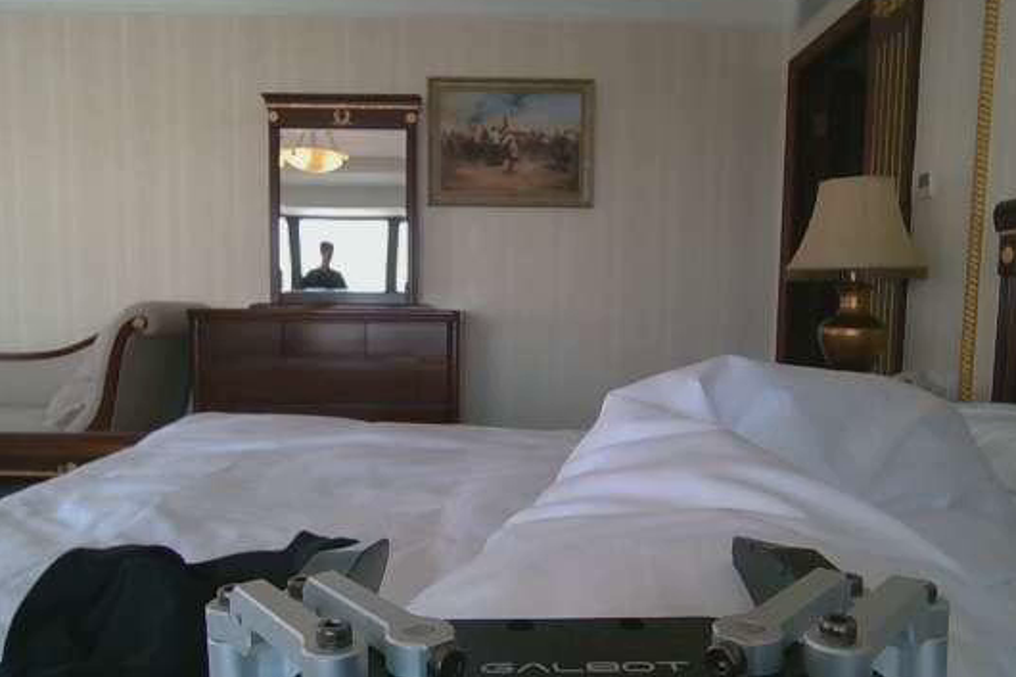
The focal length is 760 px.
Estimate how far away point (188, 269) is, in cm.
359.4
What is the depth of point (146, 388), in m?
3.13
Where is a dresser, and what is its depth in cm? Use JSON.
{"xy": [349, 361], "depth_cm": 317.7}
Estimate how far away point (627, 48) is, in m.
3.56
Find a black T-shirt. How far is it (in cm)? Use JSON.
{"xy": [328, 279], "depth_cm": 358.6}
